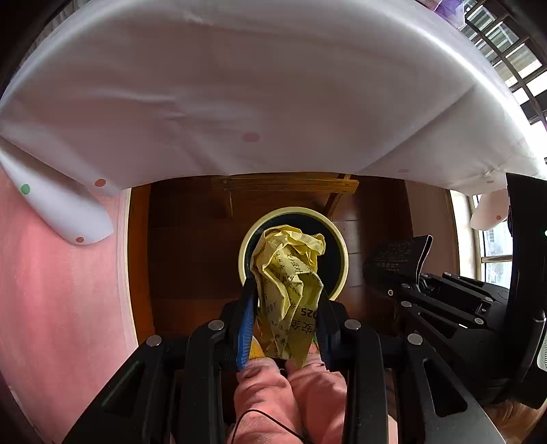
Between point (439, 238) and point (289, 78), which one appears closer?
point (289, 78)

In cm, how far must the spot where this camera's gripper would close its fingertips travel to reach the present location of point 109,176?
19.0

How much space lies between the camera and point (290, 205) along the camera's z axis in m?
0.757

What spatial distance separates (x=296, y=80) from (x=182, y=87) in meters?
0.055

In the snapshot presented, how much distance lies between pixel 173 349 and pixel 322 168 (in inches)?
6.78

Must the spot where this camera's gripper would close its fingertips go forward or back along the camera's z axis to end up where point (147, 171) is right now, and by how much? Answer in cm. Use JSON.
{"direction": "forward", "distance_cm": 2.5}

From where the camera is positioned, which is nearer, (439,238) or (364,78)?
(364,78)

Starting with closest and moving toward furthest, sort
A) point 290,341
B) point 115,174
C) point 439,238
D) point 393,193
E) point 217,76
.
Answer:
point 217,76 → point 290,341 → point 115,174 → point 439,238 → point 393,193

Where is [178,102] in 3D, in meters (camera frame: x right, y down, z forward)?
(-0.054, -0.069, 0.084)

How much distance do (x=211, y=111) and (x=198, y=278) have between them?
0.672 metres

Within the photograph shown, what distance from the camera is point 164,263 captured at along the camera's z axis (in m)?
0.660

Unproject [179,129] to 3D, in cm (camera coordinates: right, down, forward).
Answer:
(-6.3, -6.5, 10.7)

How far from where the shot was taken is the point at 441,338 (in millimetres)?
70

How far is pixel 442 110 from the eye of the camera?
3.29 inches

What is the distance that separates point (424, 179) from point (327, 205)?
1.752ft

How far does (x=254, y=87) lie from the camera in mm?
83

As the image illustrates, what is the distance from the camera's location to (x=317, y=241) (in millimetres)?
120

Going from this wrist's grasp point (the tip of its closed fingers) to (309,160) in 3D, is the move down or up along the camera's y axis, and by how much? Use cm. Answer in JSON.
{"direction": "up", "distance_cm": 9.5}

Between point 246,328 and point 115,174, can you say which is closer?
point 246,328

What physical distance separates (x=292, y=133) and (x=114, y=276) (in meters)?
0.389

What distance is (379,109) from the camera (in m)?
0.096

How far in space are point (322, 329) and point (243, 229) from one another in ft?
2.165

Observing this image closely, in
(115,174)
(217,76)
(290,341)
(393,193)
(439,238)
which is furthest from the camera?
(393,193)

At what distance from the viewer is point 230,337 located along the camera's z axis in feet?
0.236

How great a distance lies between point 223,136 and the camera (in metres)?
0.121

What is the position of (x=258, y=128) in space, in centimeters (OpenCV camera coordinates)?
(-1.5, -6.5, 11.7)

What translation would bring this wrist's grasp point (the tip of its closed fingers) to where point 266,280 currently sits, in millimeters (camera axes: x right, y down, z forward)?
(-8, -10, -22)
